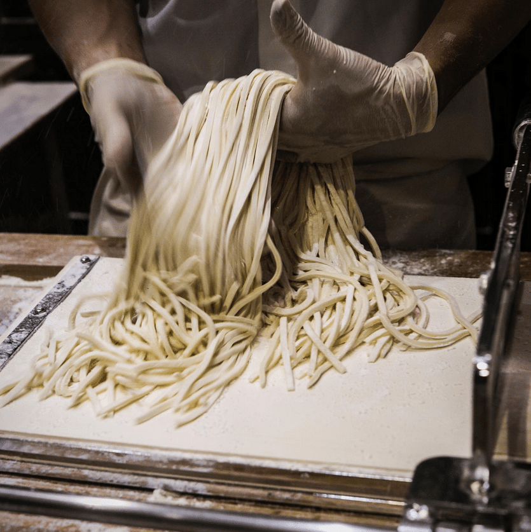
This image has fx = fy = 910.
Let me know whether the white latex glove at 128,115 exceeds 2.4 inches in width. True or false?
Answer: true
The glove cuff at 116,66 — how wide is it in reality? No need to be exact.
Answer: about 3 inches
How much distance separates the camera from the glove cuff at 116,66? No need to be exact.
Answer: about 41 inches
